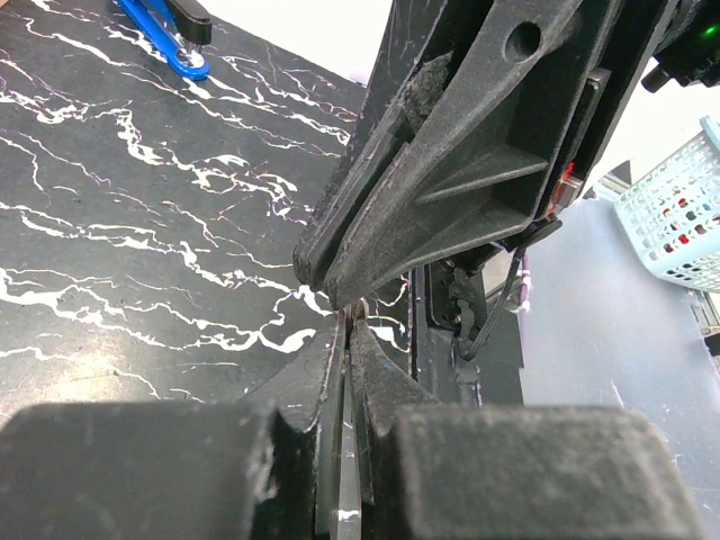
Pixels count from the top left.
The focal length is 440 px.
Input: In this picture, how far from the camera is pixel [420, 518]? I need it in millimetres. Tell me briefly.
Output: The depth of pixel [420, 518] is 29 mm.
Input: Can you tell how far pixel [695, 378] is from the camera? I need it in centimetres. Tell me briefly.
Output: Measured from the camera, pixel [695, 378] is 58.3 cm away.
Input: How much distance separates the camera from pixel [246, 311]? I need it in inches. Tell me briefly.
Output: Pixel [246, 311] has a depth from the camera of 13.4 in.
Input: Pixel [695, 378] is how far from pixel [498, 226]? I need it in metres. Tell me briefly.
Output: The segment joining pixel [498, 226] and pixel [695, 378] has a length of 0.620 m.
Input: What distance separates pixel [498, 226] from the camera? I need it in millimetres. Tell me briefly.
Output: The z-distance from the camera to pixel [498, 226] is 147 mm.
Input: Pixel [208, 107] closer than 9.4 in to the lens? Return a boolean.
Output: false
